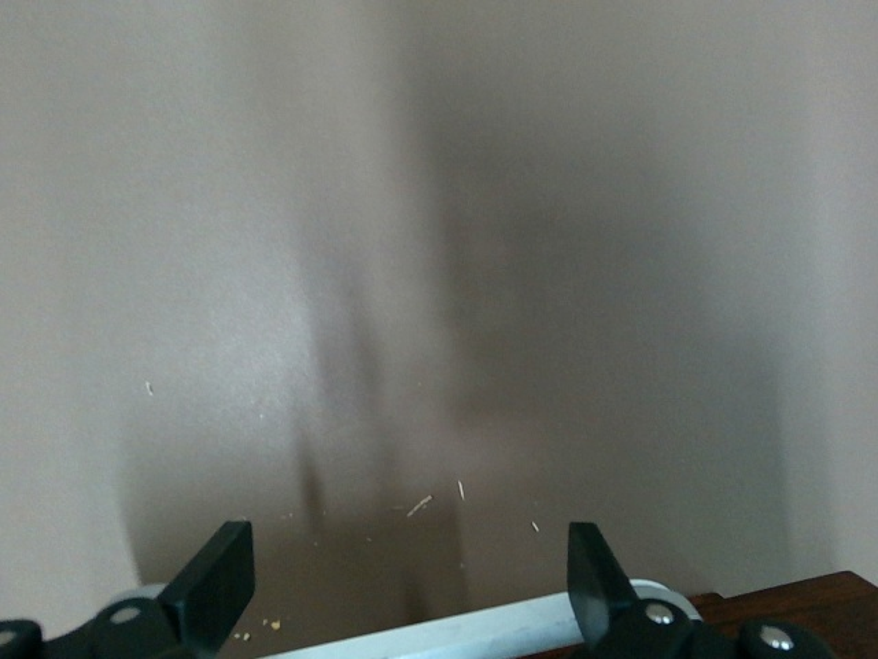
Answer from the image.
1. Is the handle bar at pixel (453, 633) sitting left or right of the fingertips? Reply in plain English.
Aligning the TCP with the handle bar at pixel (453, 633) requires a shift to the right.
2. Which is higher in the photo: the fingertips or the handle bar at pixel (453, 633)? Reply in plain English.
The fingertips are higher in the photo.
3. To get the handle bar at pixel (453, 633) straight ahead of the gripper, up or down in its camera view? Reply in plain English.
For pointing at the handle bar at pixel (453, 633), the required shift in the wrist image is down.
